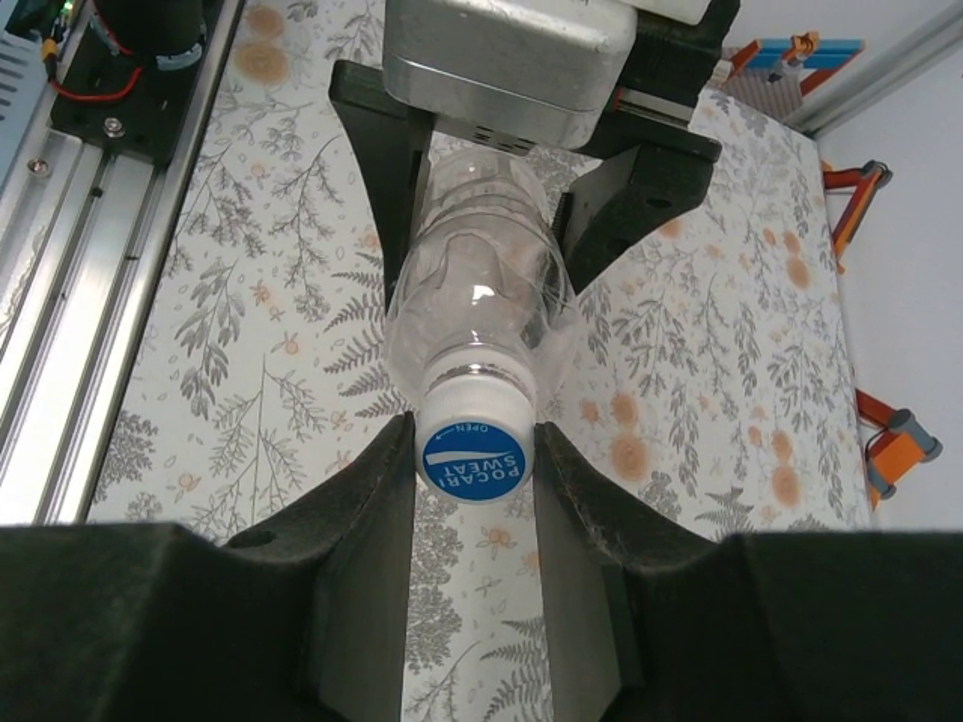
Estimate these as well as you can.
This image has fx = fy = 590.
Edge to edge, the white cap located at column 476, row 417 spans 3 centimetres.
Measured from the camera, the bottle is 17 centimetres away.
